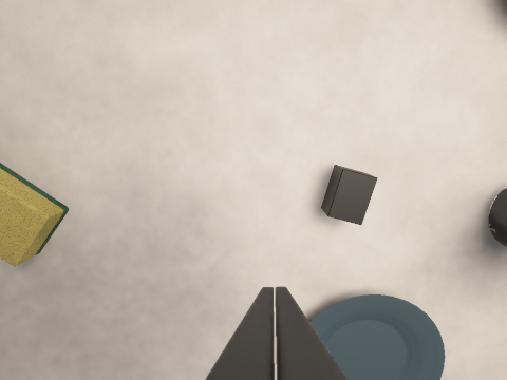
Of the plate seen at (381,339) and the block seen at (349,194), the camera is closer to the block.
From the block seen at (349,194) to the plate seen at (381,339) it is 0.165 meters.
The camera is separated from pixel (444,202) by 0.267 meters.
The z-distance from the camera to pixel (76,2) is 0.250 meters.
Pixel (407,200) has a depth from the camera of 0.268 meters.
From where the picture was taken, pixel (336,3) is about 0.240 meters away.
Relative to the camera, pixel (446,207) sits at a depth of 0.268 meters.
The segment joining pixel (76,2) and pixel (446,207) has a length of 0.363 meters.
